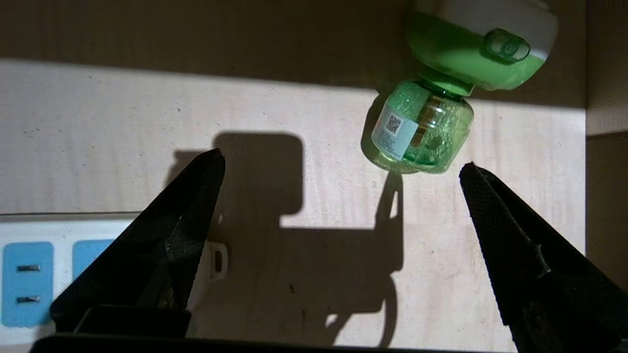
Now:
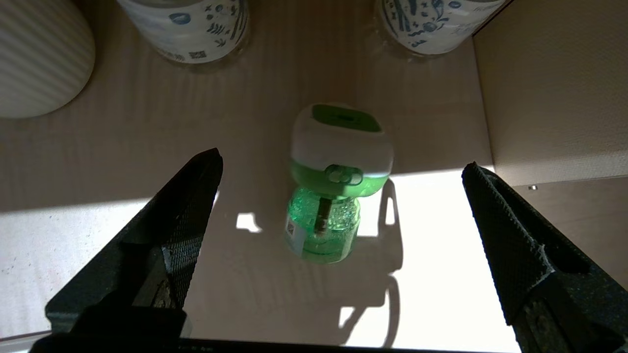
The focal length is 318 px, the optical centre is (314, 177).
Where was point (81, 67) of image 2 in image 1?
out of view
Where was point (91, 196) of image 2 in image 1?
[142, 61]
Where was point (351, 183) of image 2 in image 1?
[513, 57]
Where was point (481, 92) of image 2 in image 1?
[586, 28]
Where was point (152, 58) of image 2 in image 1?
out of view
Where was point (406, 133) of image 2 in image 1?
hidden
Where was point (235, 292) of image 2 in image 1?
[296, 200]
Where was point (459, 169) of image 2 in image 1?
[549, 108]
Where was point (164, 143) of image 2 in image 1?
[237, 14]
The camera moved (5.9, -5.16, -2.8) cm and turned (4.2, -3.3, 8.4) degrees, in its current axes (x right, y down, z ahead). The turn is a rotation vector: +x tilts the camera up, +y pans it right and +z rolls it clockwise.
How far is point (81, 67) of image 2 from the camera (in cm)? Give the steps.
Same point in image 1: out of view, so can't triangulate
Depth ≈ 19.9 cm
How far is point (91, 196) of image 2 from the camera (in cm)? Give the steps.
Same point in image 1: (142, 61)
Lens distortion: small
With the camera's turn undone = (142, 61) rotated by (-4.2, 3.3, -8.4) degrees = (156, 113)
Disparity in y = 113 − 196 = -83 px
Pixels from centre = 113 − 177 = -64 px
Depth = (focal length × move down − pixels from centre × move ahead) ÷ disparity = (318 × (-5.16) − (-64) × (-2.8)) ÷ (-83) = (-1640.88 − 179.2) ÷ (-83) = -1820.08 ÷ (-83) = 21.9 cm
